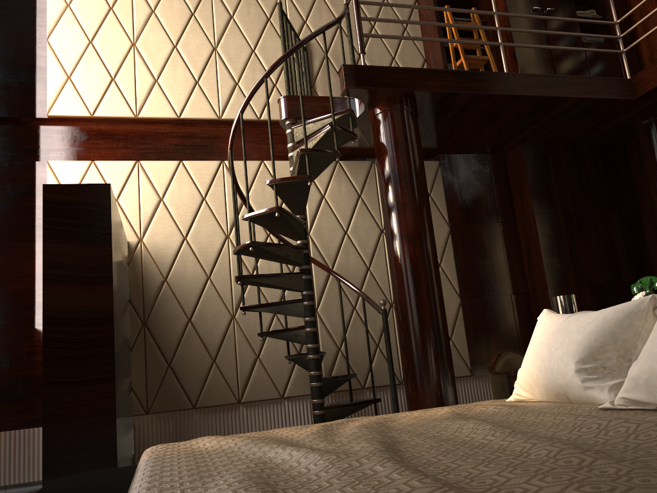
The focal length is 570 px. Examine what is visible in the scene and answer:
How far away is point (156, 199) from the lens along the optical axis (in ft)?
13.3

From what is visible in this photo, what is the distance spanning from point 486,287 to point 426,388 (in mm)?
1551

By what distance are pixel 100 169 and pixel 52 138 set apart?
0.43 m

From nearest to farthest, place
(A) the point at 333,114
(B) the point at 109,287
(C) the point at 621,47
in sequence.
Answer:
(B) the point at 109,287 < (A) the point at 333,114 < (C) the point at 621,47

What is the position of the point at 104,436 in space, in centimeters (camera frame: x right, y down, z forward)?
(-100, 85, 255)

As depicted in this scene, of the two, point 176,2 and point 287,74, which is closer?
point 287,74

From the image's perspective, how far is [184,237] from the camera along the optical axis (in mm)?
4070

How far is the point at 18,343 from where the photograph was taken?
366 centimetres

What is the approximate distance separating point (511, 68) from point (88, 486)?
444cm

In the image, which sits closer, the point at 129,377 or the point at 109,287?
the point at 109,287

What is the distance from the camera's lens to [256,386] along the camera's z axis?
156 inches

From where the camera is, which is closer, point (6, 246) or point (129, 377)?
point (129, 377)

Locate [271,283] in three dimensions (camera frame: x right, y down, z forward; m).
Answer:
(-0.36, 0.23, 3.56)

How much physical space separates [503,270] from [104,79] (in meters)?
3.42

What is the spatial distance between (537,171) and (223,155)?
256 cm

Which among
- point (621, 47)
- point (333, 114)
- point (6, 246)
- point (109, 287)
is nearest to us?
point (109, 287)

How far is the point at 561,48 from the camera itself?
160 inches

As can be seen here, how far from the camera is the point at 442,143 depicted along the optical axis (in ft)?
14.9

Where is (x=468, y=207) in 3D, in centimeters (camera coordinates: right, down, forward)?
(116, -33, 473)

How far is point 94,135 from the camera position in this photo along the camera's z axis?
4150mm

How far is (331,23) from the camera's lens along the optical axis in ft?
12.2

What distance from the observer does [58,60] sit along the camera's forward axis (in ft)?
13.5

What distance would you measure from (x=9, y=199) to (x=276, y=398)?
7.41 ft
